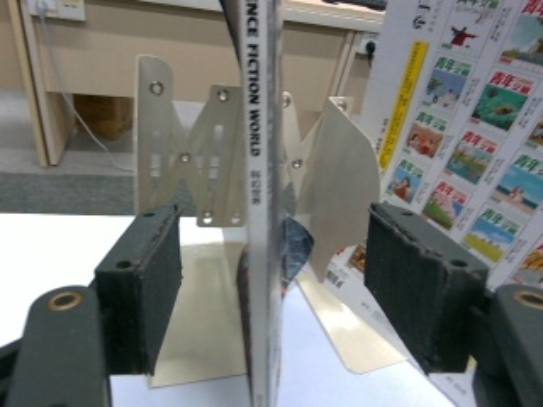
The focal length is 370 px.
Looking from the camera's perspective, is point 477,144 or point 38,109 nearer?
point 477,144

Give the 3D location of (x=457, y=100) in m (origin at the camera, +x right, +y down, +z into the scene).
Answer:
(0.114, -0.064, 0.235)

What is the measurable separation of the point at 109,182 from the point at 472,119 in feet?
4.96

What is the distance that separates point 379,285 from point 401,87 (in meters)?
0.20

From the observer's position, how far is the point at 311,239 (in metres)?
0.32

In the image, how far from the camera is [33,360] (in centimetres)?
5.0

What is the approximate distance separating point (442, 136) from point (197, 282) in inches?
8.54

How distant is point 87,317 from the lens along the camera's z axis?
59mm

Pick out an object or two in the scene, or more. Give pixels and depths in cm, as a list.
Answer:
- magazine (265, 211): 11.3 cm
- metal rack (184, 153): 29.3 cm

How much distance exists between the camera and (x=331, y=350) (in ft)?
0.94

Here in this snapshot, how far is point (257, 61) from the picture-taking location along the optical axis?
8.8 cm

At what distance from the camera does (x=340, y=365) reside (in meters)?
0.28

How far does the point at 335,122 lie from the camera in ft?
0.92

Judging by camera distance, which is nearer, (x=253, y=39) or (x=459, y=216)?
(x=253, y=39)

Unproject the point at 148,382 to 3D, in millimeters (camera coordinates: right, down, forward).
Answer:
(-81, 118, 236)

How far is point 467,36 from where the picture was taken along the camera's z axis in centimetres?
21.9

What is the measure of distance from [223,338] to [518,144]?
22.8cm

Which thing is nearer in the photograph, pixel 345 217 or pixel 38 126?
pixel 345 217
